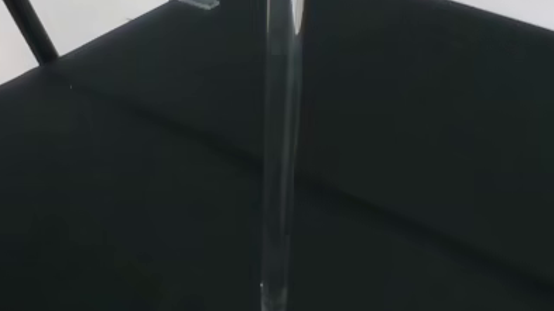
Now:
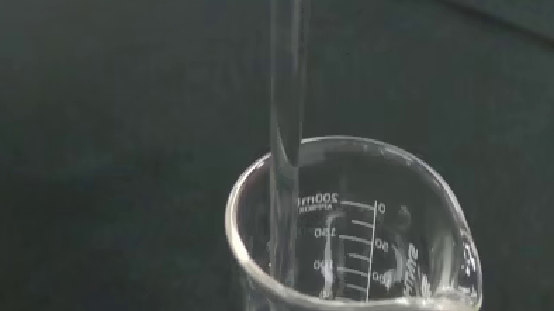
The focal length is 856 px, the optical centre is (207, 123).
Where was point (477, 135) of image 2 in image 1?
[347, 307]
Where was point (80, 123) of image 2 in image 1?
[0, 304]
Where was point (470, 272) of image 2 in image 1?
out of view
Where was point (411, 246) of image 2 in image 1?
out of view
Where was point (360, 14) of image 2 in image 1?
[246, 196]
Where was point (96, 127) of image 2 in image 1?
[15, 308]
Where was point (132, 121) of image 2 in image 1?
[48, 301]
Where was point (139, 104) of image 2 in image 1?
[54, 285]
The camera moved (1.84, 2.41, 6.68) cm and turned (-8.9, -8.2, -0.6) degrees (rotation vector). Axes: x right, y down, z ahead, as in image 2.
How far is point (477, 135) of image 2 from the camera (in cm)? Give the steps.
Match in image 1: (347, 307)
Lens distortion: small
With the camera's turn undone = (347, 307) rotated by (8.9, 8.2, 0.6) degrees = (471, 177)
Shift in y = 177 − 135 = 42 px
Pixels from centre = 177 − 123 = 54 px
Depth = (focal length × move down − pixels from centre × move ahead) ÷ shift = (856 × 2.41 − 54 × 6.68) ÷ 42 = (2062.96 − 360.72) ÷ 42 = 1702.24 ÷ 42 = 40.5 cm
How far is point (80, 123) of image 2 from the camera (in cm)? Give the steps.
Match in image 1: (0, 304)
Lens distortion: small
With the camera's turn undone = (0, 304) rotated by (8.9, 8.2, 0.6) degrees = (128, 164)
Shift in x = 128 − 80 = 48 px
Pixels from centre = 128 − 207 = -79 px
Depth = (focal length × move right − pixels from centre × move ahead) ÷ shift = (856 × 1.84 − (-79) × 6.68) ÷ 48 = (1575.04 − (-527.72)) ÷ 48 = 2102.76 ÷ 48 = 43.8 cm
